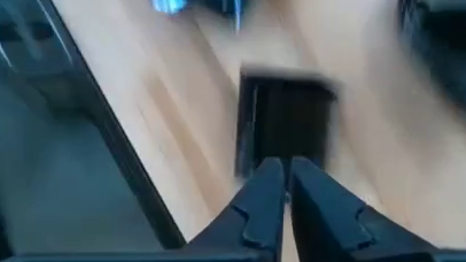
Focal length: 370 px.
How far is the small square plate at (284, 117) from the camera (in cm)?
20.3
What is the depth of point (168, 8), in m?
0.198
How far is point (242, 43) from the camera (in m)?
0.207
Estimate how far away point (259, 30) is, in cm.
20.2
